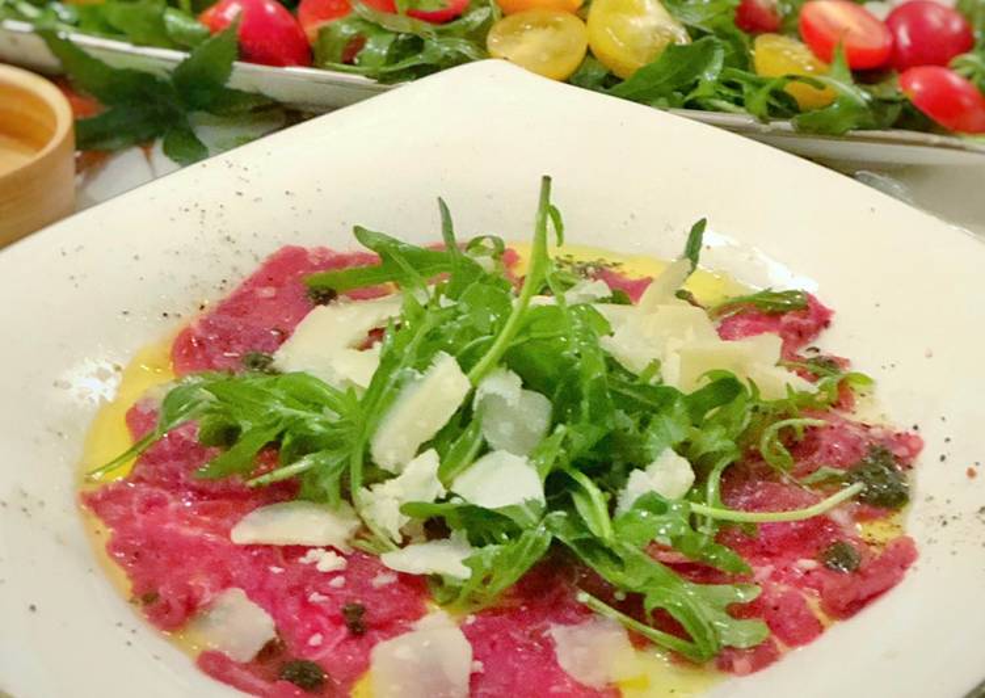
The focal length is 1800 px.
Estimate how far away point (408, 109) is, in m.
0.448
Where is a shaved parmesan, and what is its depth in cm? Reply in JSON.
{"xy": [740, 364], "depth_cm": 36.2}
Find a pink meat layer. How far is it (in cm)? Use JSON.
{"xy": [502, 634], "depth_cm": 32.6}
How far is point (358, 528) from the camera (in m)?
0.340
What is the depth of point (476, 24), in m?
0.537
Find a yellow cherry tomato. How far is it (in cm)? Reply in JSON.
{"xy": [541, 41], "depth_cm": 51.6}
